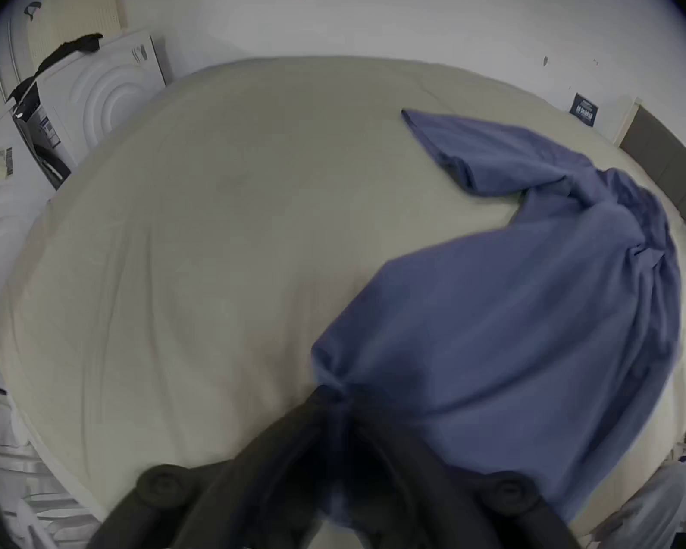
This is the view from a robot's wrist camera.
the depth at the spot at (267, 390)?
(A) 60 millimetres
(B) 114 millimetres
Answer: B
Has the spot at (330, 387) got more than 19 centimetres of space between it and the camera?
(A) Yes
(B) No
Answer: B
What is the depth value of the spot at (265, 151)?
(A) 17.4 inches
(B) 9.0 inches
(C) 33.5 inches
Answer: B
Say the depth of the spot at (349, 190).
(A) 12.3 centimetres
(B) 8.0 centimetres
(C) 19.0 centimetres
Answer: C
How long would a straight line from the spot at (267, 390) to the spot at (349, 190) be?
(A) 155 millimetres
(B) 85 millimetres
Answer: A
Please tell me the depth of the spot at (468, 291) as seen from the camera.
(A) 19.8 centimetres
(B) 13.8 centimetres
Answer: B
